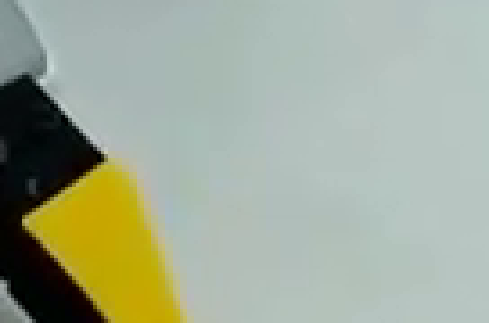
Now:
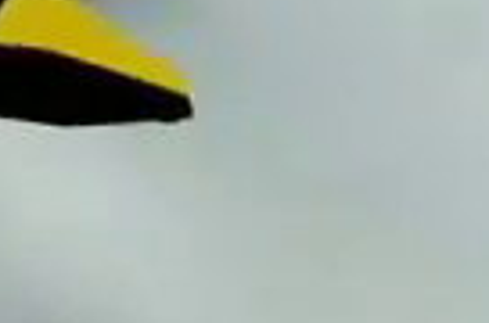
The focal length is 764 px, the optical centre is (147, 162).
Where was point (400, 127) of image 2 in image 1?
[292, 85]
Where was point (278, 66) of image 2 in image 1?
out of view
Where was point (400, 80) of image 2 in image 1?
[307, 47]
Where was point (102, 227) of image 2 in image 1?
out of view
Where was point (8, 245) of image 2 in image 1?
out of view
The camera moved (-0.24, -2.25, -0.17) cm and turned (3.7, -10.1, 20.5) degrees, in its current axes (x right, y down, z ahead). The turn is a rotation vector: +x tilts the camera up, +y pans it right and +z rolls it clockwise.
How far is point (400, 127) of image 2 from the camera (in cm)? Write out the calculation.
Match in image 1: (292, 85)
Lens distortion: too large to triangulate
Depth by eye ≈ 25.2 cm
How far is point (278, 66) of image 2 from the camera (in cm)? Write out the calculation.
Match in image 1: out of view, so can't triangulate
Depth by eye ≈ 33.1 cm
